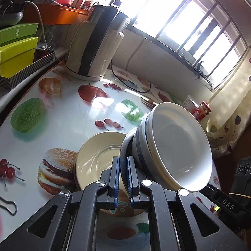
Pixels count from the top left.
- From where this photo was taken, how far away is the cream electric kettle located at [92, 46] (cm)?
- roughly 21 cm
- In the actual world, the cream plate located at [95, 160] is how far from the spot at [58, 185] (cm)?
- roughly 7 cm
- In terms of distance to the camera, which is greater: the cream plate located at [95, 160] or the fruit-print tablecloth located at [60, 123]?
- the fruit-print tablecloth
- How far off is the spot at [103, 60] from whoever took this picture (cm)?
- roughly 31 cm
